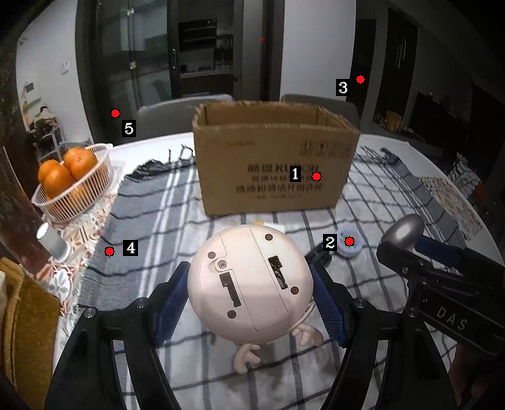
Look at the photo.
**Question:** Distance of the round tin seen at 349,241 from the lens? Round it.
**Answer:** 26 cm

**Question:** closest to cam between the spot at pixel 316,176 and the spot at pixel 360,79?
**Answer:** the spot at pixel 316,176

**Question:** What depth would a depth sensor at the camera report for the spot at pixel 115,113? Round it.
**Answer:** 116 cm

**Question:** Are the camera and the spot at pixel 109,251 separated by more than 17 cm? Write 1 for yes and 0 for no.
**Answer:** 1

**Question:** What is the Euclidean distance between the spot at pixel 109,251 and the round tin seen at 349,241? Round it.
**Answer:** 38 cm

